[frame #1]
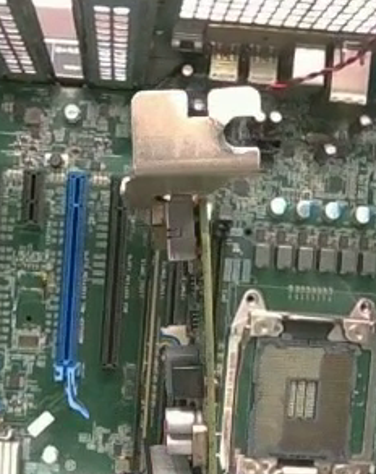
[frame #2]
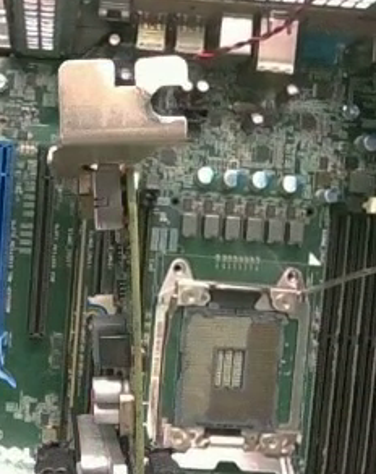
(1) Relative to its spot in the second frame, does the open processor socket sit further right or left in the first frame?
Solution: Right
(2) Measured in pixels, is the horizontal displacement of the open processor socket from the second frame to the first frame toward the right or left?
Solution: Right
